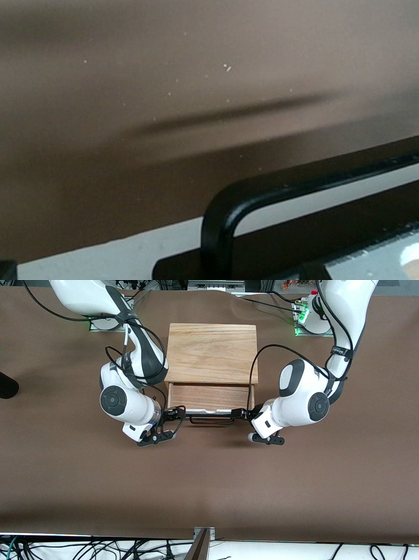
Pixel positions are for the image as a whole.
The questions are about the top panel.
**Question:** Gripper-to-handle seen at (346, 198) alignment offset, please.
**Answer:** 8.6 centimeters to the right, 0.5 centimeters up

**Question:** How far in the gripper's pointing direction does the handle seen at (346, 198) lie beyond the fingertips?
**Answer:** 6.8 centimeters

